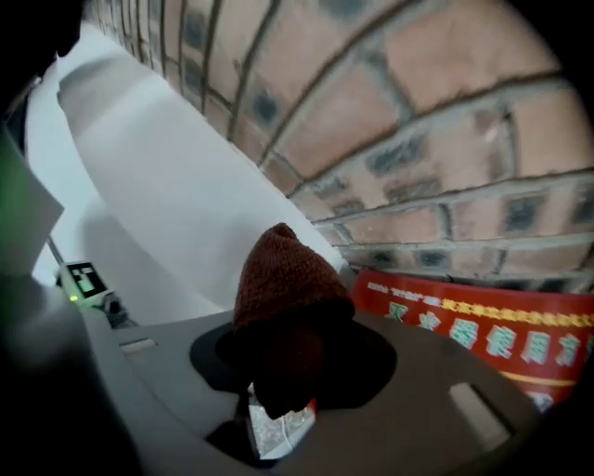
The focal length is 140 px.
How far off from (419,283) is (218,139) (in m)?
0.315

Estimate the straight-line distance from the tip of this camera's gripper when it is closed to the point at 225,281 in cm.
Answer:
10.7

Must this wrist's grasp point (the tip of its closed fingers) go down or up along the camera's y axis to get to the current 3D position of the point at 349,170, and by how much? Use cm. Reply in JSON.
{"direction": "up", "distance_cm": 11.2}

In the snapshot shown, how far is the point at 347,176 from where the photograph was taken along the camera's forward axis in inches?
4.81

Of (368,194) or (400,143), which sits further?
(368,194)

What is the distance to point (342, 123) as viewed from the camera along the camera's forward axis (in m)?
0.085

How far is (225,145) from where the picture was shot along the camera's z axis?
0.170 metres

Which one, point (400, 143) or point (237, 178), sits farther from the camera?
point (237, 178)

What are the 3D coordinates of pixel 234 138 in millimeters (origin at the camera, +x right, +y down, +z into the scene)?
(-86, -133, 160)

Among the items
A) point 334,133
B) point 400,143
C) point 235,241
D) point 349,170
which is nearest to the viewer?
point 400,143

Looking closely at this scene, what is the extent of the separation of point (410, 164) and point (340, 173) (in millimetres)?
62

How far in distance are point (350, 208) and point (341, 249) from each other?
107 millimetres

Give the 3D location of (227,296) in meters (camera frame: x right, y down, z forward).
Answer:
(-0.093, 0.081, 0.168)

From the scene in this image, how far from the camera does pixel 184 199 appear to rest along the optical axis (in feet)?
0.483

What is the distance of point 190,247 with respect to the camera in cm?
14.9

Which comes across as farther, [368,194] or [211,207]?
[211,207]

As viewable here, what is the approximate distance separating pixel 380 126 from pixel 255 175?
0.167 m

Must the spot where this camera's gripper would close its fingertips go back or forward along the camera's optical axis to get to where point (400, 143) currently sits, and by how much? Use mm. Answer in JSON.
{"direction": "back", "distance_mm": 34}

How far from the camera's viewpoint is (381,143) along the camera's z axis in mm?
81

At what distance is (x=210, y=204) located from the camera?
162 millimetres

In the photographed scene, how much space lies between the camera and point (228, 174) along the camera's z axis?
0.173 m

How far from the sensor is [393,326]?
0.115m

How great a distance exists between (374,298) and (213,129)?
12.68 inches

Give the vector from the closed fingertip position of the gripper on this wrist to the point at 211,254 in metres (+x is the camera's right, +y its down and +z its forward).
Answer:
(-0.102, -0.030, 0.054)

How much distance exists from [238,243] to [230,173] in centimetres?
9.8

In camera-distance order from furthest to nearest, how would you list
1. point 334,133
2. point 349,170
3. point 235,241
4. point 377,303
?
point 235,241 > point 377,303 > point 349,170 > point 334,133

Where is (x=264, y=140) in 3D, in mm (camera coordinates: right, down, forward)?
(-36, -108, 139)
